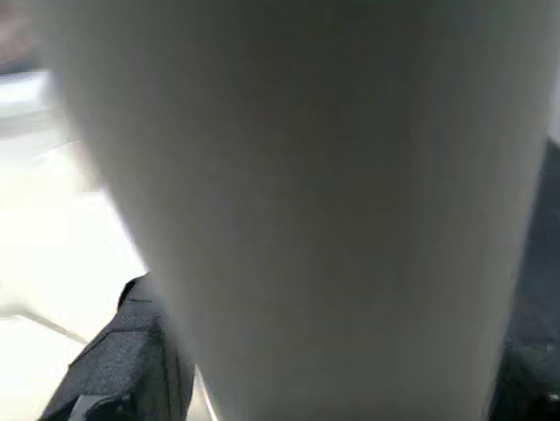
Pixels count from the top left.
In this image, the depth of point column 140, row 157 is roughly 54 mm.
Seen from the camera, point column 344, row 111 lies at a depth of 45 mm.
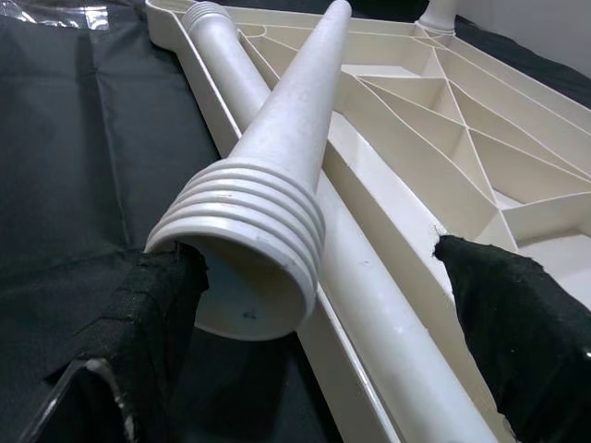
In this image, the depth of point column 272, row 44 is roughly 316 mm.
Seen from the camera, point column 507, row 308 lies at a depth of 74 mm.
